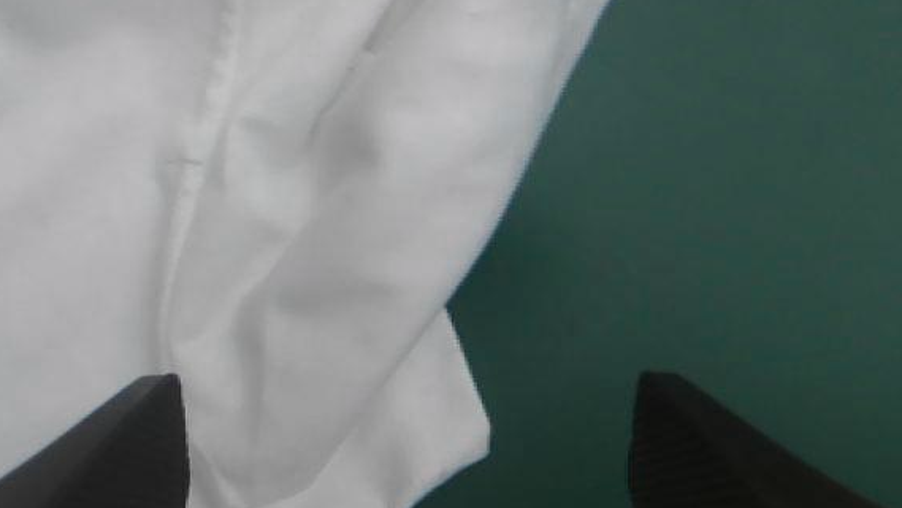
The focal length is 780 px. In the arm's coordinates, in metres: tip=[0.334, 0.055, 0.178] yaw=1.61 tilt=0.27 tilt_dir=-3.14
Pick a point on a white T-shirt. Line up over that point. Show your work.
White T-shirt: pixel (214, 124)
Going straight down, the gripper lands at: (396, 323)
Error right in the image ≈ -0.050 m
Error up in the image ≈ 0.050 m
Image right, in the arm's axes = (cos(yaw), sin(yaw)) = (cos(1.61), sin(1.61)) = (-0.039, 0.999)
Image up, in the arm's axes = (-sin(yaw), cos(yaw)) = (-0.999, -0.039)
Move = error right × image right + error up × image up = -0.050 × (-0.039, 0.999) + 0.050 × (-0.999, -0.039) = (-0.048, -0.052) m
Target = tip + move = (0.334, 0.055) + (-0.048, -0.052) = (0.286, 0.003) m
Distance to move = √((-0.048)² + (-0.052)²) = 0.071 m
Lined up to begin with (within 0.02 m)? 0.071 ≥ 0.02, so no
